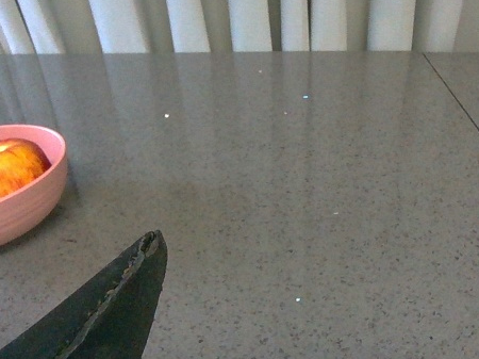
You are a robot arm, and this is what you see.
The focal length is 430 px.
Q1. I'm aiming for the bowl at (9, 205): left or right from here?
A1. The answer is left.

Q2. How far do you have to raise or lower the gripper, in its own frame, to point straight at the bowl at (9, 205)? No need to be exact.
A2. It's 11 centimetres down in the gripper's frame.

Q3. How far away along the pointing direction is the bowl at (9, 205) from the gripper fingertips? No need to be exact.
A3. 15 centimetres in the pointing direction.

